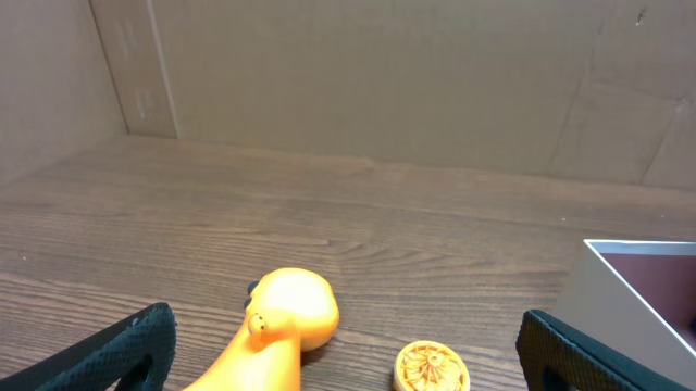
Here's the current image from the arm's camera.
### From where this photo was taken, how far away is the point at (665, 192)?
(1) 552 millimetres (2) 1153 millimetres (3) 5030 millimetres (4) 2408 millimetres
(1)

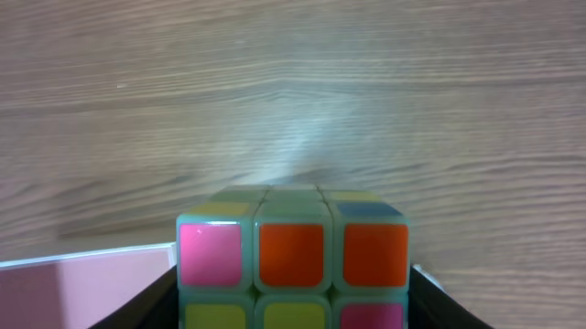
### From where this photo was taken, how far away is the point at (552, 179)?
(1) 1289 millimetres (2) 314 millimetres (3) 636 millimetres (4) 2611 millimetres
(2)

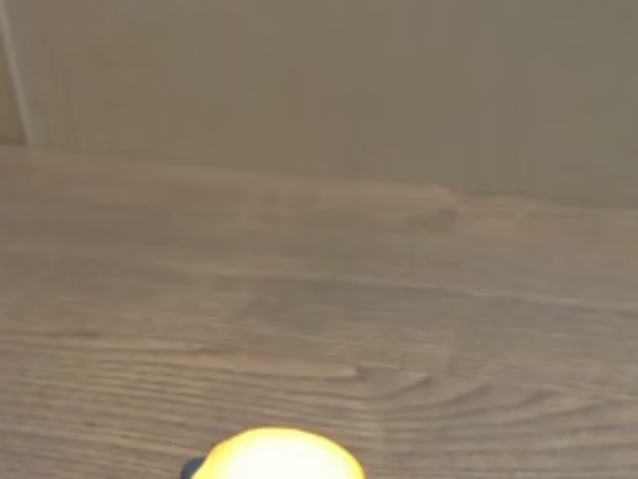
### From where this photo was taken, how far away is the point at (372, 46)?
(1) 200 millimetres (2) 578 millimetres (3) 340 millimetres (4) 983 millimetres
(2)

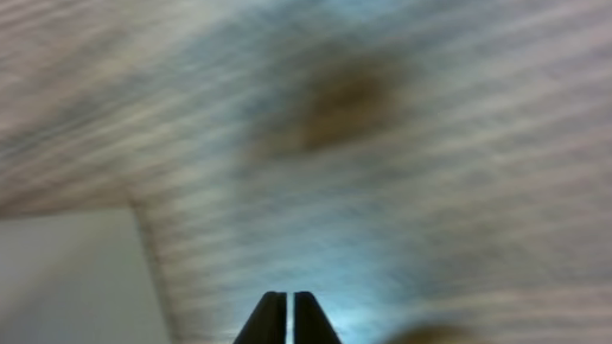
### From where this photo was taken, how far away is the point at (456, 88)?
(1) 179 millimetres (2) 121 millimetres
(2)

